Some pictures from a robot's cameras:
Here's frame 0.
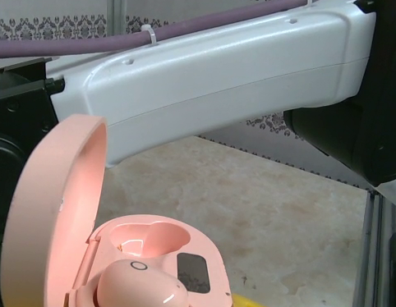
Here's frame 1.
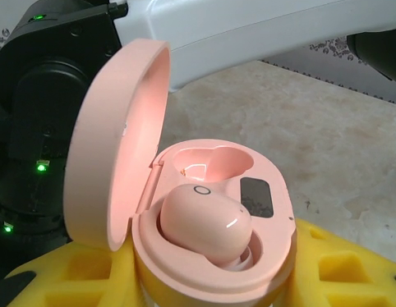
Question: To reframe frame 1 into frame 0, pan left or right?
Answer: right

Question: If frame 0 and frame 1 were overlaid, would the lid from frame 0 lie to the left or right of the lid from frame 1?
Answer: left

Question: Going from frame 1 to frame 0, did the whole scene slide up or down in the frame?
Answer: down

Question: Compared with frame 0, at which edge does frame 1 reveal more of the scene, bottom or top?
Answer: bottom

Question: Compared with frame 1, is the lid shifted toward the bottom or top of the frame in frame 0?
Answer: bottom

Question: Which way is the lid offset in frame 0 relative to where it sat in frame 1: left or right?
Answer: left

